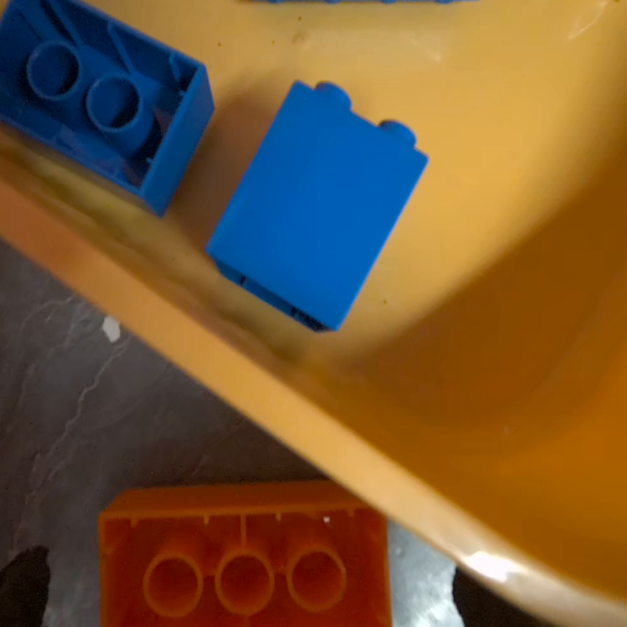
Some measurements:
The orange lego near [244, 574] is the destination. Which way should the yellow tub near [586, 389] be pushed: left or right?
Answer:
left
Would the gripper's fingertips be short of the yellow tub near [586, 389] after a 0.66in push forward?
Answer:
yes
To bring the yellow tub near [586, 389] over to the orange lego near [244, 574], does the robot need to move it down or up in the image?
Answer:
down
